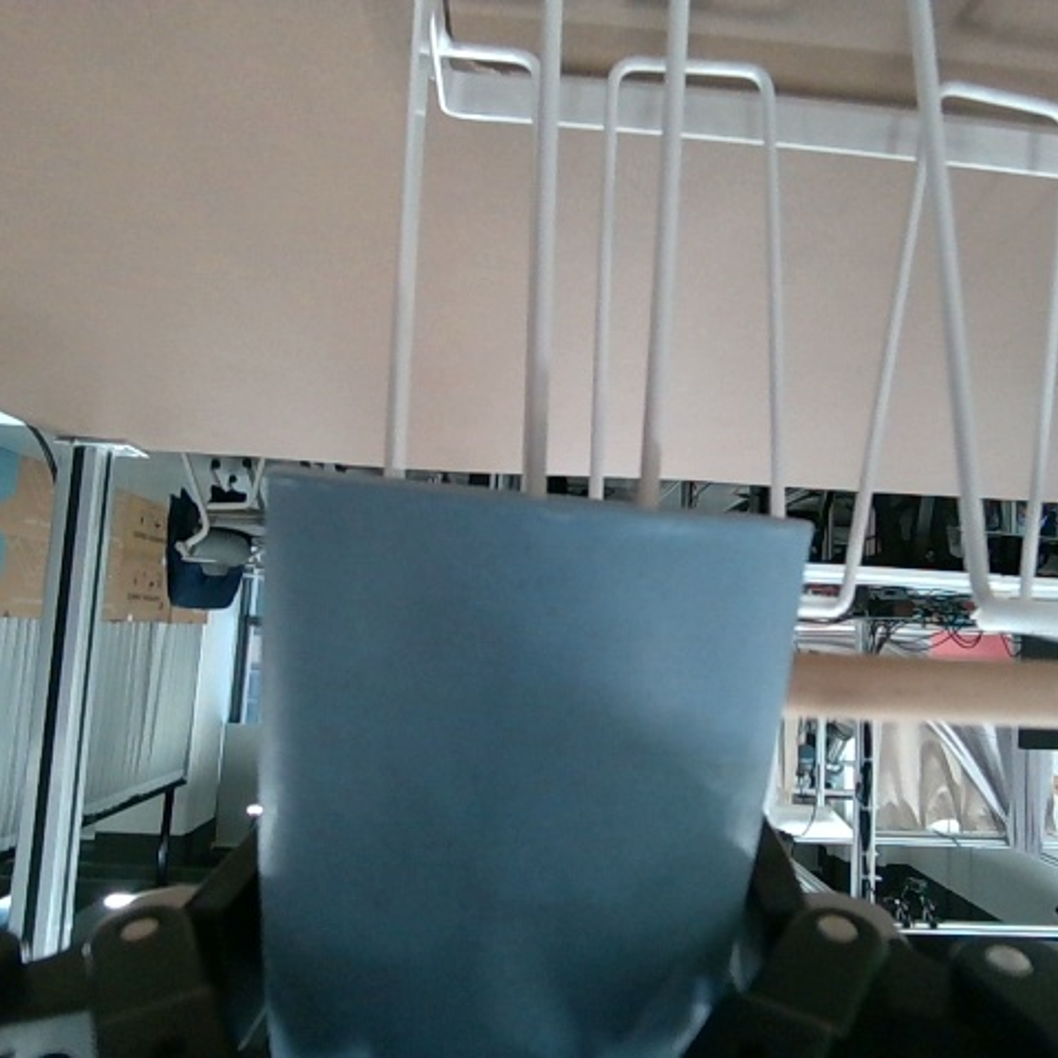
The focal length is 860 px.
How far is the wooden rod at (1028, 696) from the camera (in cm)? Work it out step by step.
Physical size ≈ 1.3 cm
Edge pixels: (1027, 725), (1030, 661)
Size in the image = √((1030 − 1027)² + (725 − 661)²) = 64 px
Depth = focal length × physical size ÷ size in the image = 860 × 1.3 ÷ 64 = 17.5 cm
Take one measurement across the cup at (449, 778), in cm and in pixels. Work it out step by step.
Physical size ≈ 6.7 cm
Edge pixels: (261, 762), (763, 806)
Size in the image = √((763 − 261)² + (806 − 762)²) = 504 px
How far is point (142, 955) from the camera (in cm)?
10.5
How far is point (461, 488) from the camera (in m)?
0.10
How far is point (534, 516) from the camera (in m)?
0.10
